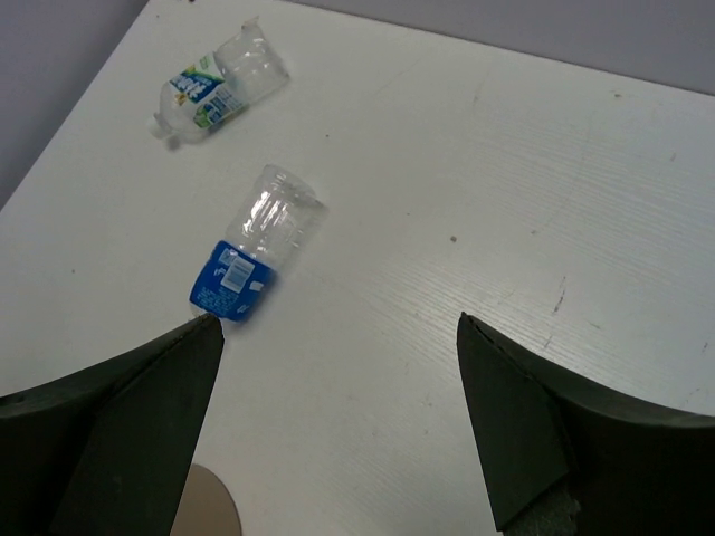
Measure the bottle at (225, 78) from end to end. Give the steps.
Actual span ~ 19.3 cm
Edge pixels: (149, 128), (272, 49)
Apparent span = sqrt((272 - 149)**2 + (128 - 49)**2) = 146 px
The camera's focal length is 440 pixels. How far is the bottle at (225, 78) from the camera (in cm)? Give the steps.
Depth = focal length * actual span / apparent span = 440 * 19.3 / 146 = 58.2 cm
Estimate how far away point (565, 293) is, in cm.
37.7
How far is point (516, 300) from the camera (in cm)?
38.9
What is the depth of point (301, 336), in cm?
45.5
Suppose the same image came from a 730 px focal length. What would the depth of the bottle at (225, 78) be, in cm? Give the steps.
Depth = focal length * actual span / apparent span = 730 * 19.3 / 146 = 96.5 cm
